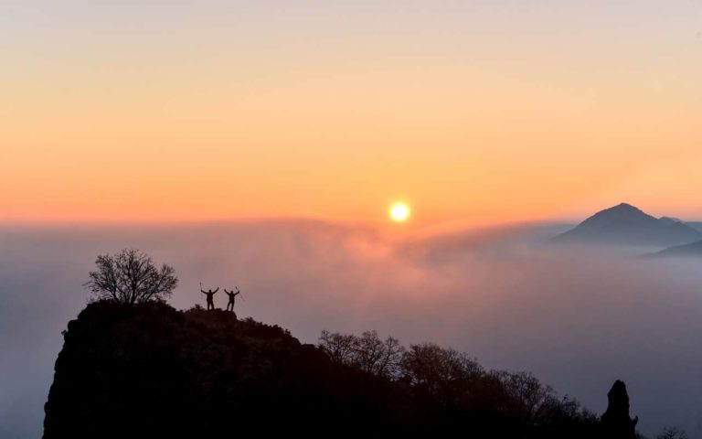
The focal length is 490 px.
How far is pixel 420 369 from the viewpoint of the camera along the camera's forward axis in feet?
234

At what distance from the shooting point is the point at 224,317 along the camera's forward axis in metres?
61.5

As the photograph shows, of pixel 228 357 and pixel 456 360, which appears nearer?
pixel 228 357

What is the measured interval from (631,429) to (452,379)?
22320 mm

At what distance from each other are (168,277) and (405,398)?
35214 millimetres

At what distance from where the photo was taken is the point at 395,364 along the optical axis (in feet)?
235

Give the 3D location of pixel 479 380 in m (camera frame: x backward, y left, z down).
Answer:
(-71.81, -18.86, 23.56)

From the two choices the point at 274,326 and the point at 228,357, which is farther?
the point at 274,326

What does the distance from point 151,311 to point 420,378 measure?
124 feet

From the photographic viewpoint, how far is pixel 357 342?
7356cm

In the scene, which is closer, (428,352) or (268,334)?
(268,334)

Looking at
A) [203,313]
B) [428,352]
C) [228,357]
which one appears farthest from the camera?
[428,352]

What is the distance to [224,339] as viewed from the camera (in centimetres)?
5497

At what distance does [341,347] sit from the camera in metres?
71.3

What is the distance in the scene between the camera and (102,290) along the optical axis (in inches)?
2437

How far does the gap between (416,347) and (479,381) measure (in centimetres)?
1136

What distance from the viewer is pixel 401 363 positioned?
7200 cm

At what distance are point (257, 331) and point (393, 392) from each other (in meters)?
17.6

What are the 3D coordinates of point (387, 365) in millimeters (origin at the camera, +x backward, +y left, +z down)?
(-70500, -5206, 21020)

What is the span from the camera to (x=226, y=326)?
58.5 meters

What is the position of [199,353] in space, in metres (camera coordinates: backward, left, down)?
(-52.06, 16.11, 14.26)

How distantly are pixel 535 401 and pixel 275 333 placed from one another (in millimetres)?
43607

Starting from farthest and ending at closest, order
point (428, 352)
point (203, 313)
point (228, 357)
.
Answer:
point (428, 352) > point (203, 313) > point (228, 357)
